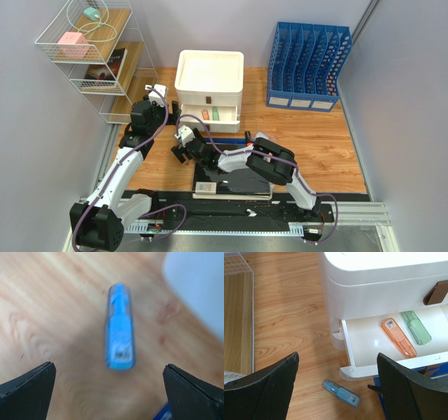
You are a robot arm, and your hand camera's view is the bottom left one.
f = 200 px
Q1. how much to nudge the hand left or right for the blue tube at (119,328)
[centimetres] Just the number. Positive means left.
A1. -0.9

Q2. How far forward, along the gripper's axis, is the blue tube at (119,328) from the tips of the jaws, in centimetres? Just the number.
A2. 4.1

